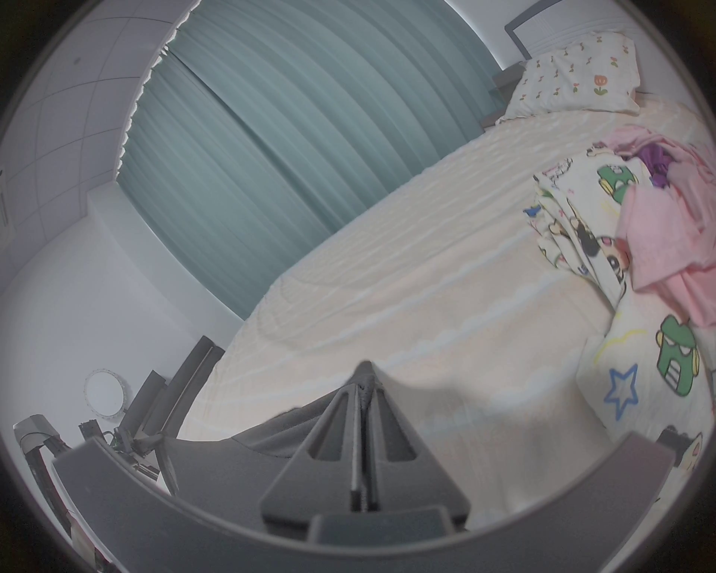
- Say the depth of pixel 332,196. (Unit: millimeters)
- I'd estimate 1258 millimeters.
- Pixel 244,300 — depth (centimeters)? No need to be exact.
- 209 centimeters, roughly.
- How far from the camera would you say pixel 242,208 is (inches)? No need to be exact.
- Pixel 242,208 sits about 54 inches away.
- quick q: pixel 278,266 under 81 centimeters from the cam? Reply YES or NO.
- NO.
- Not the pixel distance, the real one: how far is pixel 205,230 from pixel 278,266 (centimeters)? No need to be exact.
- About 83 centimeters apart.
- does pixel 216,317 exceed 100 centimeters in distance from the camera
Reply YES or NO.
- YES.
